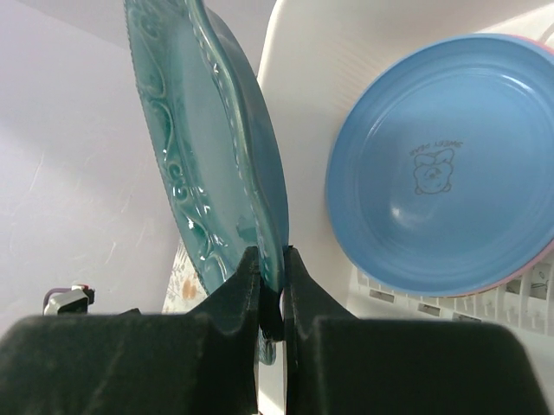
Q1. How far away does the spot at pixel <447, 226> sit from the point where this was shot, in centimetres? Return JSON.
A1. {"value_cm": 25.6}

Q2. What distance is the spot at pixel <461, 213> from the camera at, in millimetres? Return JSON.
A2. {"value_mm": 249}

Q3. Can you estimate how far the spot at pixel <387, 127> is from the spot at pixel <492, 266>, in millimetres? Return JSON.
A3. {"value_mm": 154}

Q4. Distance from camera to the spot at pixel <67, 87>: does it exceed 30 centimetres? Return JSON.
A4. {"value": true}

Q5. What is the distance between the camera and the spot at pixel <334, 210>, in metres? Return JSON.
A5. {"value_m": 0.327}

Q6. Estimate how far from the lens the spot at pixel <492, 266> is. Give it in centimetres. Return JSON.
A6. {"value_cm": 21.6}

